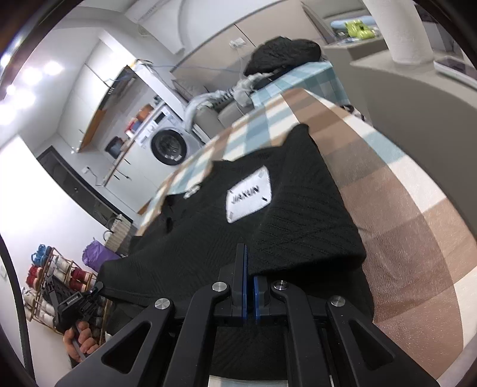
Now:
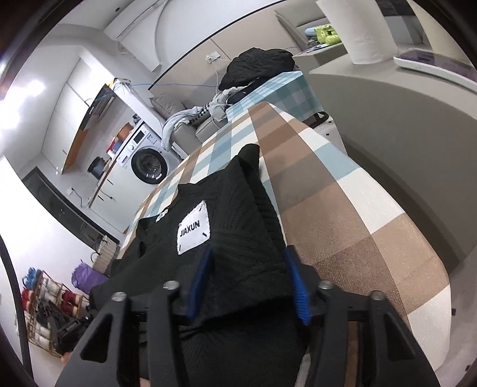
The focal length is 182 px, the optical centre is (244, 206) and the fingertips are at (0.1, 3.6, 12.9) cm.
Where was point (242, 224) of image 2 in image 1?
[317, 180]
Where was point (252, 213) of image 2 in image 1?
[325, 173]
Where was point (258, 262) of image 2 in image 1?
[331, 217]
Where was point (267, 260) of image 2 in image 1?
[340, 216]
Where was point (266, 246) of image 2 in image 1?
[339, 204]
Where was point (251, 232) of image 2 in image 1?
[325, 188]
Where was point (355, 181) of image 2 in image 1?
[404, 166]
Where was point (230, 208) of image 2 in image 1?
[303, 165]
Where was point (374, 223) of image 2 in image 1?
[423, 204]
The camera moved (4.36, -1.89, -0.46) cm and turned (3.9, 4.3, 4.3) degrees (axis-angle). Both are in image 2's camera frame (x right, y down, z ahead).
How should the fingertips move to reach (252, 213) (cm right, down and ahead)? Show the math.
In image 1: (325, 173)
Lens distortion: too large to triangulate
Estimated depth ≈ 14.0 cm
Right of the camera = (x - centre x) × depth / focal length = (252 - 244) × 14.0 / 182 = 0.6 cm
Down from the camera = (y - centre y) × depth / focal length = (213 - 206) × 14.0 / 182 = 0.5 cm
Offset = (right, down, depth) - fingertips = (0.6, 0.5, 14.0) - (0.1, 3.6, 12.9) = (0.5, -3.1, 1.1) cm
Between the fingers? no
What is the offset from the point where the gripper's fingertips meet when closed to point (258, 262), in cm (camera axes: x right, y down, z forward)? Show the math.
In image 1: (331, 217)
Lens distortion: too large to triangulate
Estimated depth ≈ 11.0 cm
Right of the camera = (x - centre x) × depth / focal length = (258 - 244) × 11.0 / 182 = 0.8 cm
Down from the camera = (y - centre y) × depth / focal length = (262 - 206) × 11.0 / 182 = 3.4 cm
Offset = (right, down, depth) - fingertips = (0.8, 3.4, 11.0) - (0.1, 3.6, 12.9) = (0.7, -0.2, -1.9) cm
Between the fingers? yes
